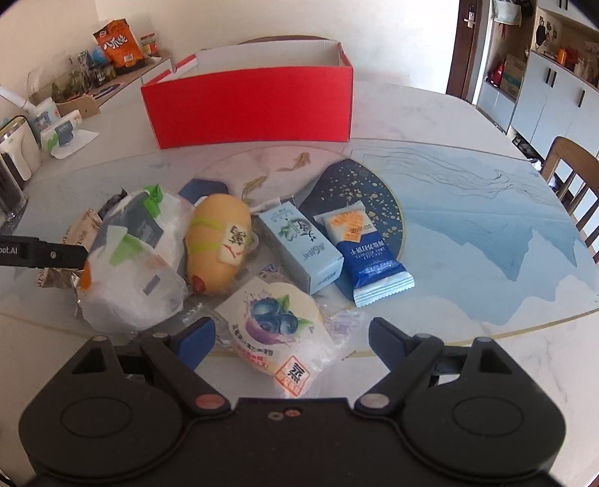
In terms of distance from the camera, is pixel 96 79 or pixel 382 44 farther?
pixel 382 44

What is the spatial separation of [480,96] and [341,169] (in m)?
3.015

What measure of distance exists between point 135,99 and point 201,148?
0.692m

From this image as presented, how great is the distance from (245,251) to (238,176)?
148 millimetres

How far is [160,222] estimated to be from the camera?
0.596 ft

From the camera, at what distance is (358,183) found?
0.946 feet

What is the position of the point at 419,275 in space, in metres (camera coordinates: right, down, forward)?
(0.104, 0.016, 0.214)

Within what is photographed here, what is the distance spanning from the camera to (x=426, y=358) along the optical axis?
7.4cm

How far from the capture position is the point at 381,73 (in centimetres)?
101.0

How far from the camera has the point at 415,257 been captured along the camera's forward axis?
0.742 feet

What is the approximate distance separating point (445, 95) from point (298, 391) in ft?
2.191

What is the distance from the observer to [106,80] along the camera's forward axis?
75.9 centimetres

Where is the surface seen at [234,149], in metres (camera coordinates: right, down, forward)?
(-0.078, -0.141, 0.344)

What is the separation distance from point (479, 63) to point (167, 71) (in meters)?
3.101

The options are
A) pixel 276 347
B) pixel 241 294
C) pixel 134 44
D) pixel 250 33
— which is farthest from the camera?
pixel 250 33

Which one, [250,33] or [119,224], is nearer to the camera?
[119,224]

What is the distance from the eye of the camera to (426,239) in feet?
0.780

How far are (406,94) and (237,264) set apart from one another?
0.529 m

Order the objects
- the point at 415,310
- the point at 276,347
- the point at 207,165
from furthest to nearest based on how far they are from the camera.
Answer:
the point at 207,165 > the point at 415,310 > the point at 276,347

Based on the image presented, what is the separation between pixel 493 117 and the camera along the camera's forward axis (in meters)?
1.951

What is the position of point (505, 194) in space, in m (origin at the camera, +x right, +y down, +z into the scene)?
(0.277, -0.081, 0.280)

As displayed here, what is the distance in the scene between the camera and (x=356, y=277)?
7.90 inches

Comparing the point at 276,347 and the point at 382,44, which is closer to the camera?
the point at 276,347
